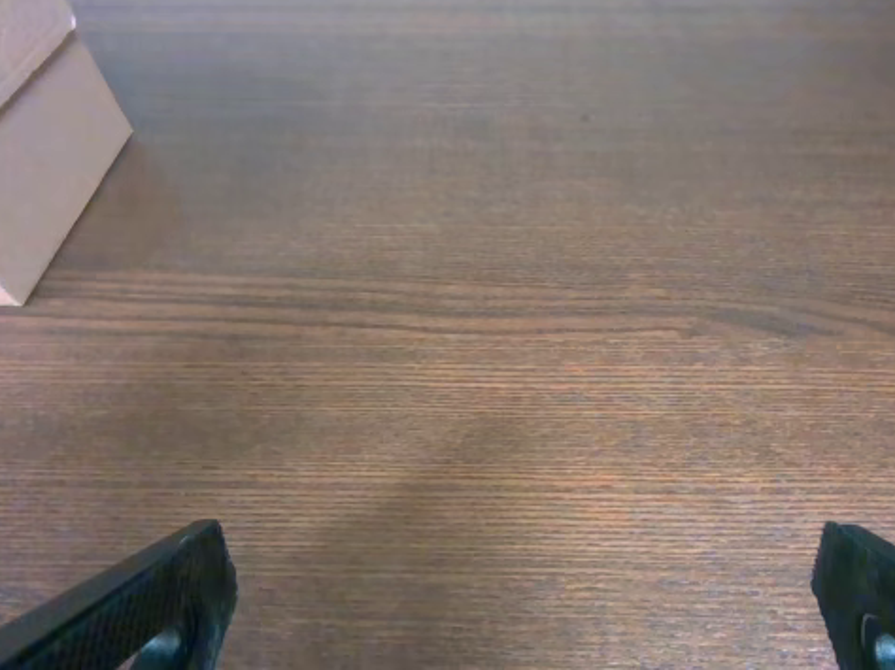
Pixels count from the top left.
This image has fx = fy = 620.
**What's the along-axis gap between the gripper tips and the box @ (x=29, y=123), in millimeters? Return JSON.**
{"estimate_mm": 211}

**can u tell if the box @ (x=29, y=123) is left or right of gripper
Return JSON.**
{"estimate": "left"}

